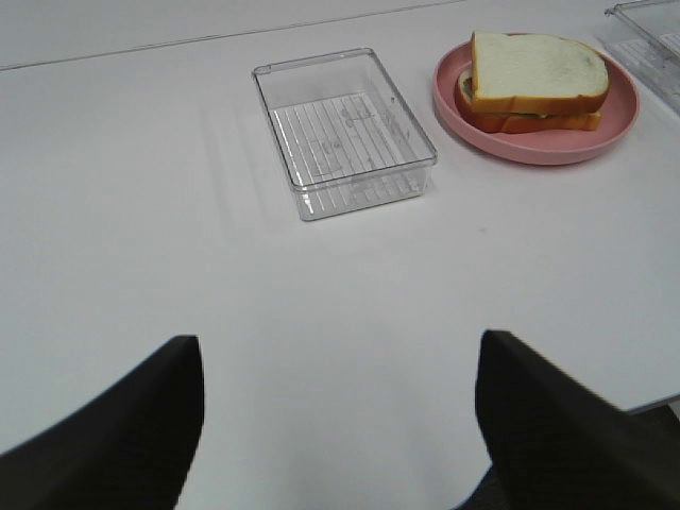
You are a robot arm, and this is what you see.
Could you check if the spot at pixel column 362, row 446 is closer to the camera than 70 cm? yes
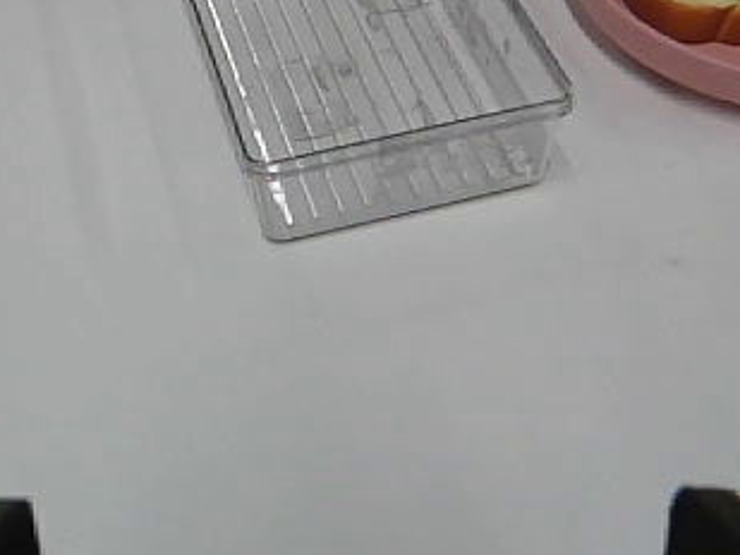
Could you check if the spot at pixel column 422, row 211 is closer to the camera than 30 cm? no
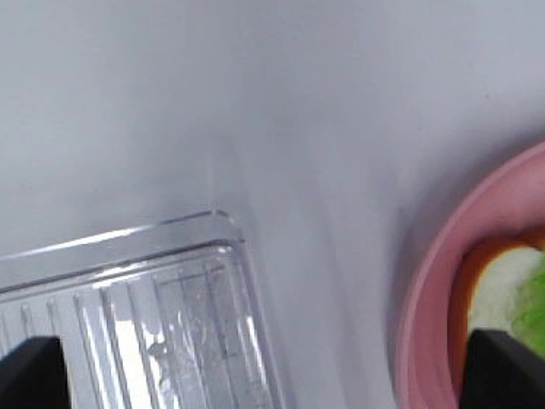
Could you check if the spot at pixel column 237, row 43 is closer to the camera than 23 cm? no
